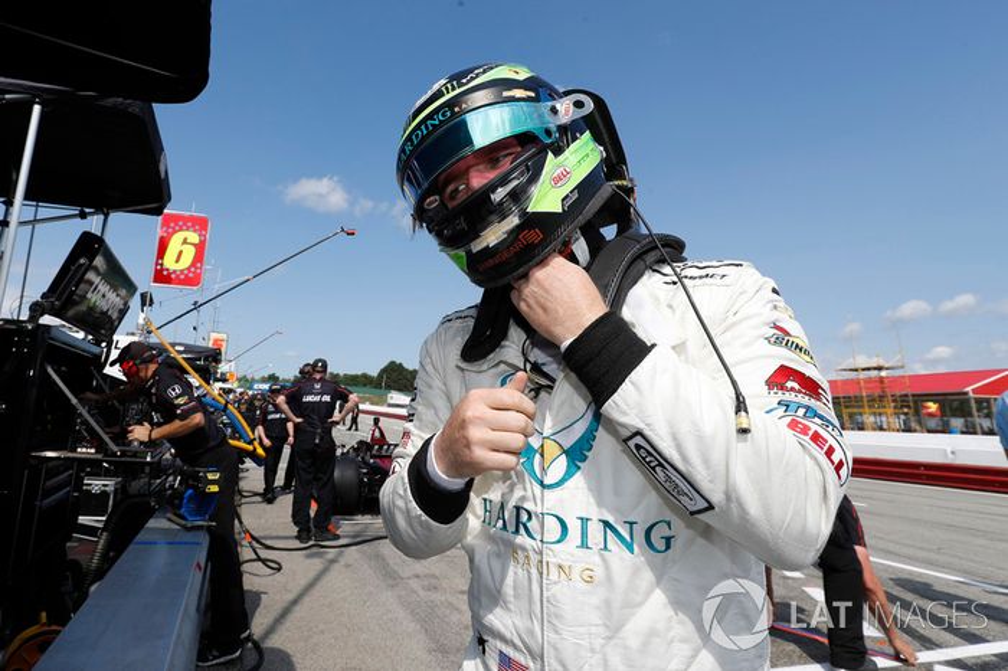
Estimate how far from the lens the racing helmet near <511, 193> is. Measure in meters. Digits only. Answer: 0.880
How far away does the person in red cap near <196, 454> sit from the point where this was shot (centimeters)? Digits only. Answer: 278.4
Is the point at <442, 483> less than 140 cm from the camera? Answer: Yes.
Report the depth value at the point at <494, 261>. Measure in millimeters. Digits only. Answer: 861
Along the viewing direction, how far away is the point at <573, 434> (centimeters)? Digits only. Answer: 82.9
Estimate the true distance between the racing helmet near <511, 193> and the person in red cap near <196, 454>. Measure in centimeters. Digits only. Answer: 245.4
